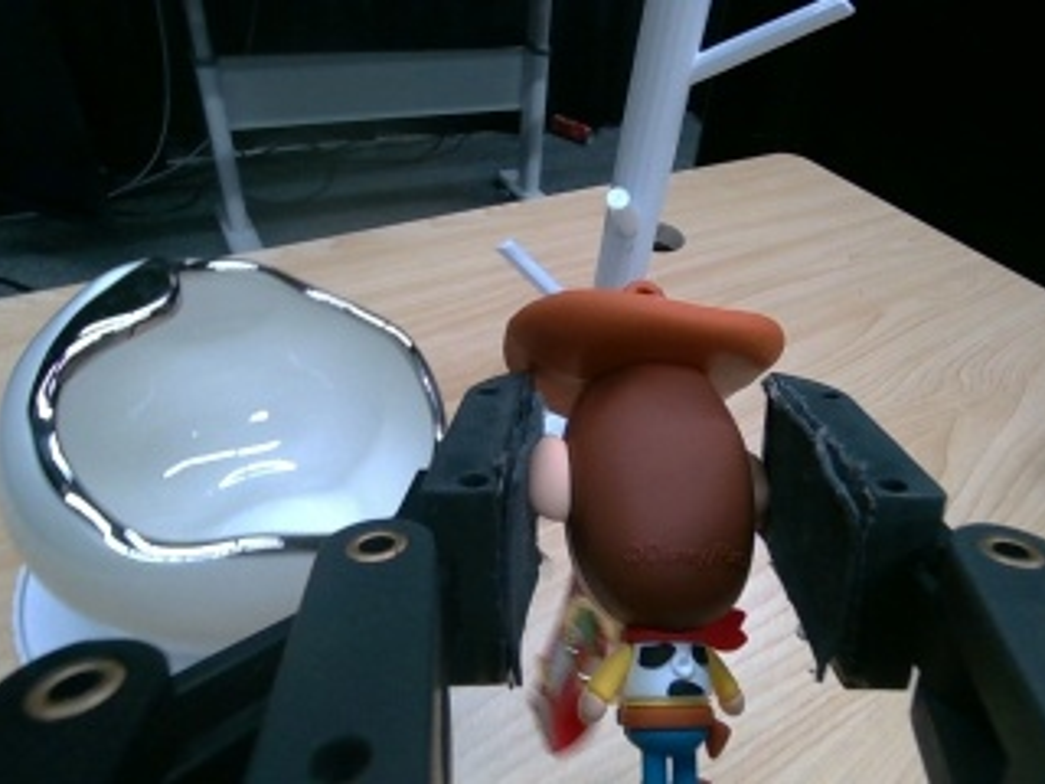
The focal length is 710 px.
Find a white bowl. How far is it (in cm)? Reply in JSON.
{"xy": [217, 429], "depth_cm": 27.8}
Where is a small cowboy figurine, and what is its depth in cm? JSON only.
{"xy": [651, 563], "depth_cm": 7.7}
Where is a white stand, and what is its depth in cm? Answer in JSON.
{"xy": [674, 63], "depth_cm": 22.0}
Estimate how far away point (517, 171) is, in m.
1.963
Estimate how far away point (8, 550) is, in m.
0.279
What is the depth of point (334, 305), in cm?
27.4
